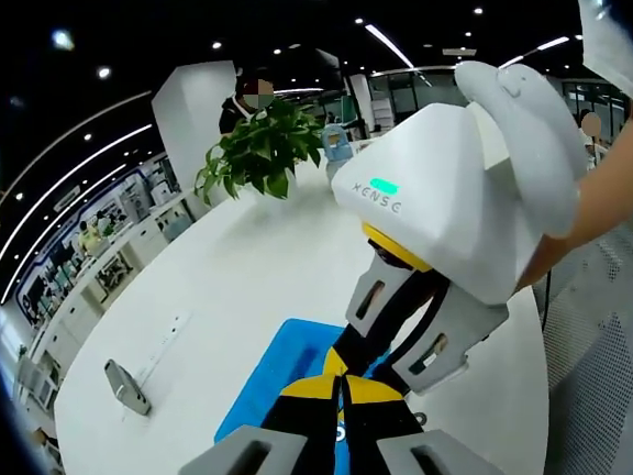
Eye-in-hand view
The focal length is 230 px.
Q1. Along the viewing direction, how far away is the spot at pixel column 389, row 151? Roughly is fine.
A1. 6 cm

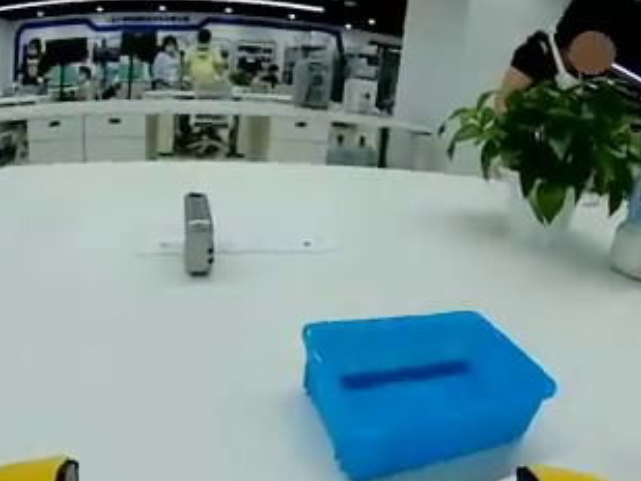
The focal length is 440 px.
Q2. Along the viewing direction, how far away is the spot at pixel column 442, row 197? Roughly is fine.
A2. 94 cm

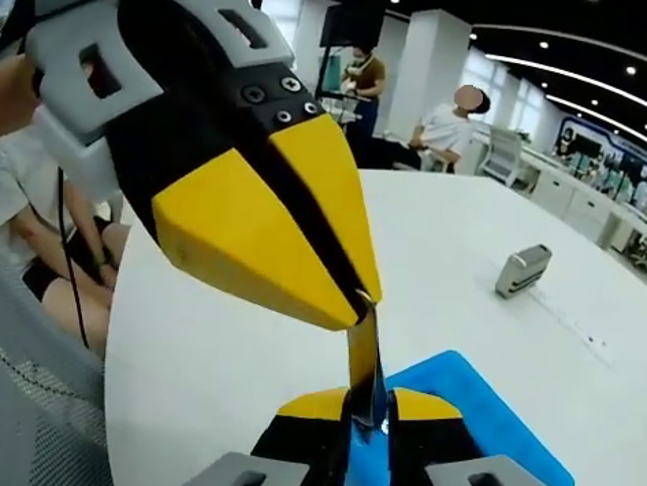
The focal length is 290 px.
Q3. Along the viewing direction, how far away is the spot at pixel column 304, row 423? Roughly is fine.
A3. 7 cm

